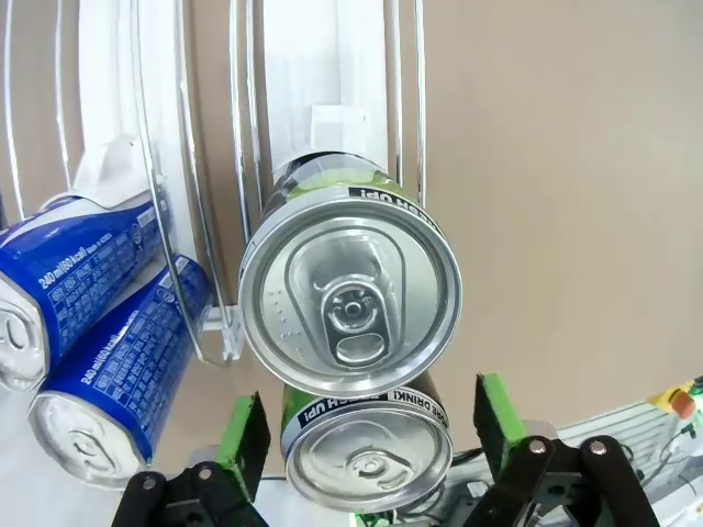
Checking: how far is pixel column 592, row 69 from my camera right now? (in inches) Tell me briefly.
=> From the viewpoint of this photo, pixel column 592, row 69 is 8.2 inches away.
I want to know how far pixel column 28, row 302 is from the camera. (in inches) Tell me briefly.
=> Along the camera's viewing axis, pixel column 28, row 302 is 3.6 inches out.
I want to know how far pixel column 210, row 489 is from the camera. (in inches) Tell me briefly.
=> Relative to the camera, pixel column 210, row 489 sits at a depth of 3.5 inches.
